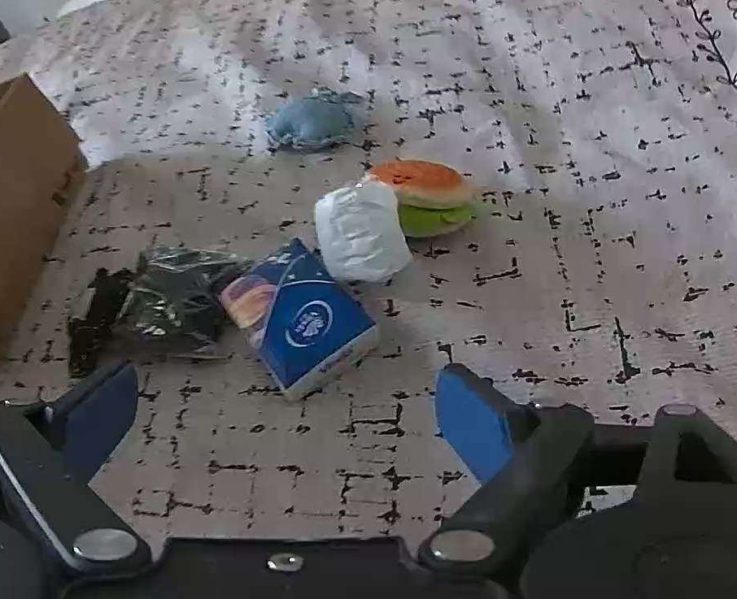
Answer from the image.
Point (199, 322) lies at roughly 30.0 cm from the camera.
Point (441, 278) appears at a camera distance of 30.1 cm.
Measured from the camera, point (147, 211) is 38.8 cm away.
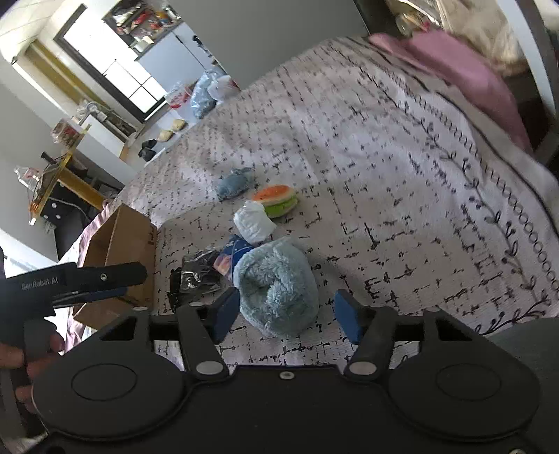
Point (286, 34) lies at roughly 122.4 cm from the camera.
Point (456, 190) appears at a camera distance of 22.9 cm.
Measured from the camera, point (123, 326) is 7.4 cm away.
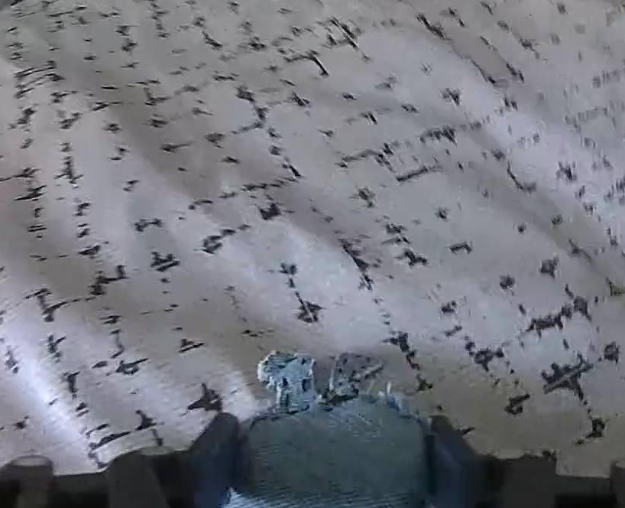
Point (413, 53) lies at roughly 27.2 cm from the camera.
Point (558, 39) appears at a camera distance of 27.8 cm.
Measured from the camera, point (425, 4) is 29.8 cm away.
